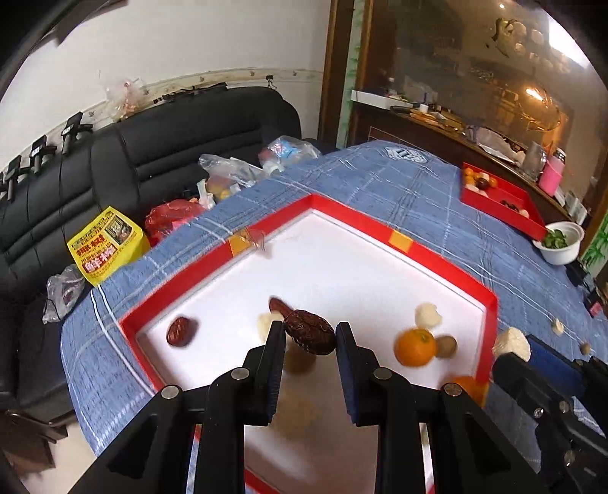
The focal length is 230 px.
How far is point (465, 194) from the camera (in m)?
0.39
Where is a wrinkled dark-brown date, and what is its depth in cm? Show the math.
Pixel: (310, 336)
Edge pixels: (300, 345), (321, 317)
Size in pixels = √((321 - 300)² + (345 - 317)²) = 35 px
Real size ≈ 1.8 cm
Distance from the camera = focal length × real size / size in pixels = 230 × 1.8 / 35 = 11.8 cm
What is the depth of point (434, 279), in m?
0.24
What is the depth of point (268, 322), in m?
0.16
